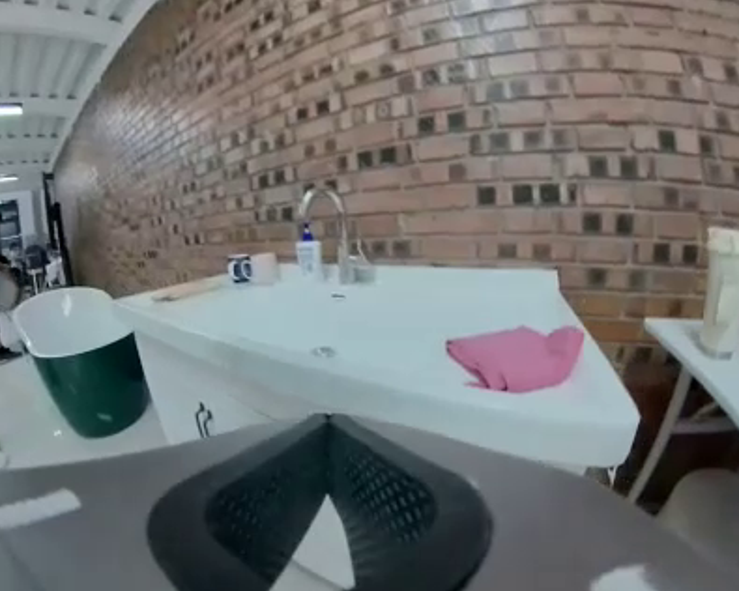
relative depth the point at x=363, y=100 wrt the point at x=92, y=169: -37 in
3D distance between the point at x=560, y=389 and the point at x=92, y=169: 125 in
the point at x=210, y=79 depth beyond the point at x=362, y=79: 8 in
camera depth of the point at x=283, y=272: 36 in
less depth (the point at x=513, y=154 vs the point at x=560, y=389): the point at x=560, y=389
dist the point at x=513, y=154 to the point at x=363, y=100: 17 in
